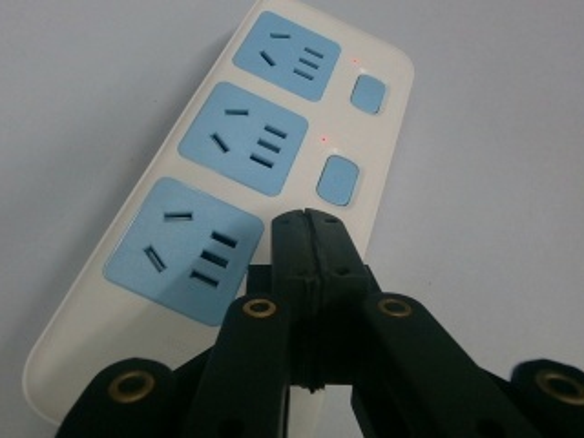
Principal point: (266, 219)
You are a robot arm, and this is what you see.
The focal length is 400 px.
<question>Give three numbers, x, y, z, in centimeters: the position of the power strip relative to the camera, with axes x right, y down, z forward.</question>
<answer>(0.4, -2.4, 12.9)</answer>
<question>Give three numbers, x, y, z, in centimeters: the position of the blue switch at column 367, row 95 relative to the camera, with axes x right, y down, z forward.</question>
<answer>(3.8, -4.6, 14.8)</answer>
